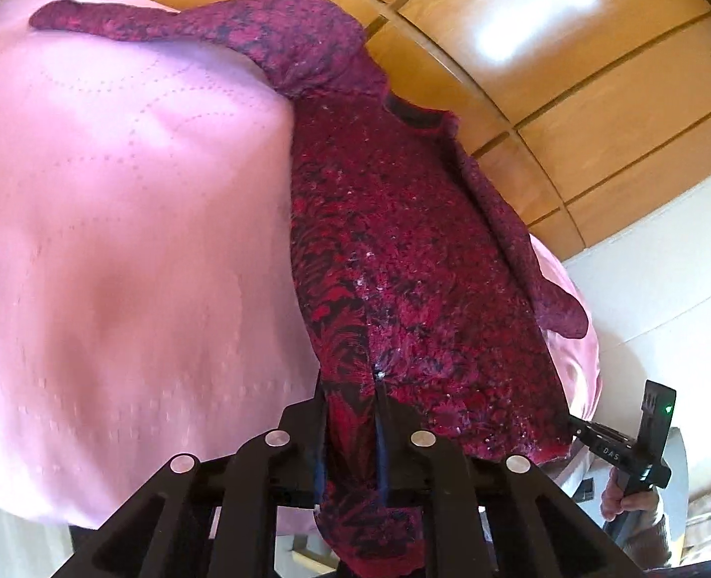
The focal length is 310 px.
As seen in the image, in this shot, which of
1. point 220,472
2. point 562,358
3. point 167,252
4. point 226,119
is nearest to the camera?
point 220,472

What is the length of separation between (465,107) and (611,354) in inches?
41.68

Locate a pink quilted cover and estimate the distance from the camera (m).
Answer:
(113,249), 0.126 m

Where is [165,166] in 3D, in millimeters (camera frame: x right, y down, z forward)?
(-124, -82, 165)

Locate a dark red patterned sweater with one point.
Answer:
(400,249)

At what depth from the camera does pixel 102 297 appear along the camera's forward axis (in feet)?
0.373

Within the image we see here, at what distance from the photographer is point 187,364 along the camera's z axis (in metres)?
0.132

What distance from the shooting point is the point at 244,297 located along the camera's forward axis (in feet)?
0.553

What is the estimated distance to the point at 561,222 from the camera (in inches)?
31.94

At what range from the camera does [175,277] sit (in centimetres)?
14.6

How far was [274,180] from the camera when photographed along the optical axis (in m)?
0.221

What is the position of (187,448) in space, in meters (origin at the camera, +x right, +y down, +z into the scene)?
(-0.078, 0.073, 0.114)

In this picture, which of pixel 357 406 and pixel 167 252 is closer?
pixel 357 406

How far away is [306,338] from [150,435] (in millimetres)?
106

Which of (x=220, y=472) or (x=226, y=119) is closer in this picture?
(x=220, y=472)

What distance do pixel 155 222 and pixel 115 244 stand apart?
0.028m

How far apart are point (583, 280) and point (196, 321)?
1289 millimetres

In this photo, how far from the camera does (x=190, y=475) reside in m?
0.056

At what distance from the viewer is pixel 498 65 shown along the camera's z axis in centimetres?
47.0
